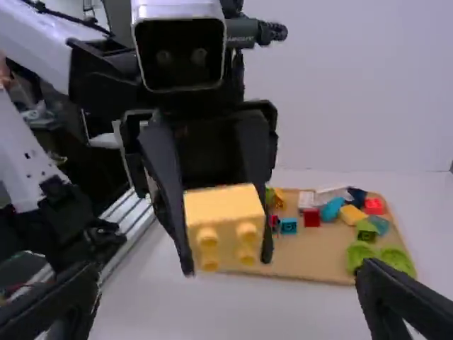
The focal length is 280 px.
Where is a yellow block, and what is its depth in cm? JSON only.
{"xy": [225, 217], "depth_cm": 11.2}
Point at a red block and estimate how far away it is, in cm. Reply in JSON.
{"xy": [312, 217], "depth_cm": 56.2}
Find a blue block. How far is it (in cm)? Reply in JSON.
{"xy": [329, 212], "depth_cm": 56.1}
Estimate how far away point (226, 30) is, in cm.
13.3
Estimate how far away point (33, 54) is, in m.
0.260
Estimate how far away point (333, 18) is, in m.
0.608
